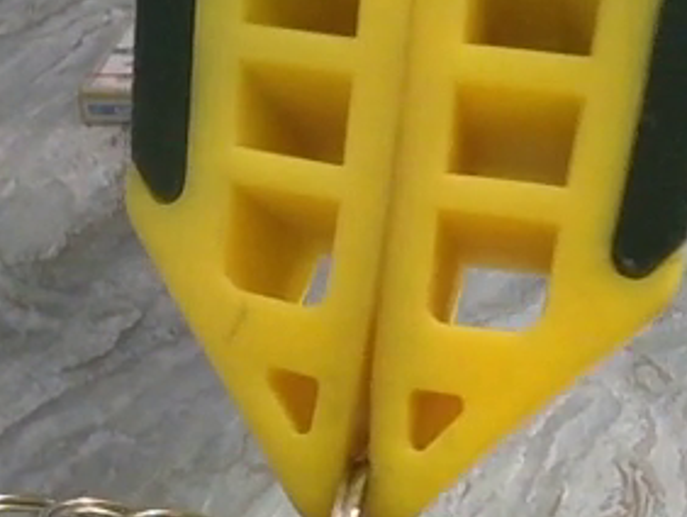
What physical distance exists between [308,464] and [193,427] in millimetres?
245

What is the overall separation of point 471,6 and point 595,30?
11 mm

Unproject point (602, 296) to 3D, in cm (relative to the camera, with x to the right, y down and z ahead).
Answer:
(2.2, 0.3, 8.2)

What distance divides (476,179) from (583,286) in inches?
0.51

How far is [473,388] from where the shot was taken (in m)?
0.09

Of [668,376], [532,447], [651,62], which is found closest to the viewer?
[651,62]

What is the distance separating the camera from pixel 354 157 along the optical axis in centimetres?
8.5

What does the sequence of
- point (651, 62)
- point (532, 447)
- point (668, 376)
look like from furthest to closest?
point (668, 376) → point (532, 447) → point (651, 62)

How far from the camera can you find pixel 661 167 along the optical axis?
0.259ft

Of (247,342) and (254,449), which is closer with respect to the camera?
(247,342)

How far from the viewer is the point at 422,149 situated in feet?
0.27

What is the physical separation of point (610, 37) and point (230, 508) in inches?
9.80

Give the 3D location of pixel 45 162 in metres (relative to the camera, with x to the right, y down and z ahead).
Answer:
(-0.146, -0.047, 0.465)

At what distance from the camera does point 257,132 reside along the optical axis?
0.09 metres

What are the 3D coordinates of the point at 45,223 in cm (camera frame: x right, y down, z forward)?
(-13.3, -1.6, 42.4)

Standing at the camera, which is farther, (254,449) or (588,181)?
(254,449)

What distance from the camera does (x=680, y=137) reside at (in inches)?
3.09

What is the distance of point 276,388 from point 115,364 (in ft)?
0.90

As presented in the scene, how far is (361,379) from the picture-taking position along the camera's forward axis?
0.09 m

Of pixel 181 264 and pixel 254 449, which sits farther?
pixel 254 449

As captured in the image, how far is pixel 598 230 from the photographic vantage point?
0.266 feet

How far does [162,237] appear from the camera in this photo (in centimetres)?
9.0

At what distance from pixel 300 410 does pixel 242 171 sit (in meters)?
0.02
